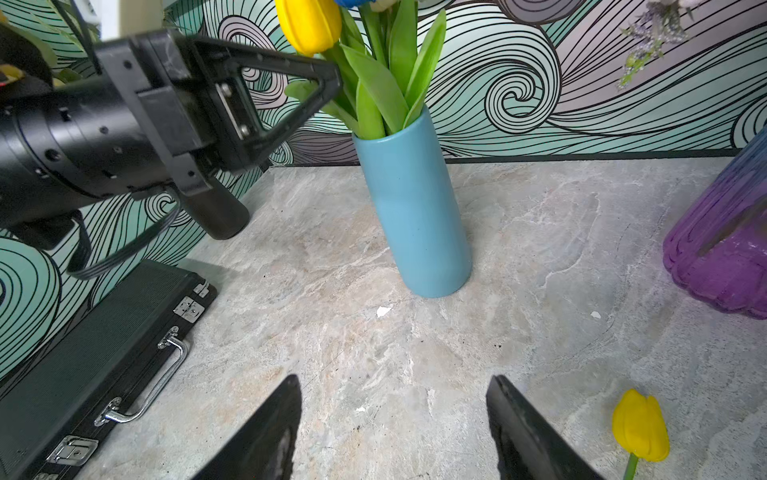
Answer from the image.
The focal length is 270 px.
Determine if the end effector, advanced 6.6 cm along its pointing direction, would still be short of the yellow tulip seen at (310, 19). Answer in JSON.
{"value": true}
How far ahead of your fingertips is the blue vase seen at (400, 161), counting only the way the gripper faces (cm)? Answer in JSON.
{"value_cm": 17}
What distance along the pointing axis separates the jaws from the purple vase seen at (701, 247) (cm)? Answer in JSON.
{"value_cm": 16}
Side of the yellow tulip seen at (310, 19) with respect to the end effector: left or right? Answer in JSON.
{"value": "left"}
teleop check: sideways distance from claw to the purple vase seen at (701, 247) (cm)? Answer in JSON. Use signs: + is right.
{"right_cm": 29}
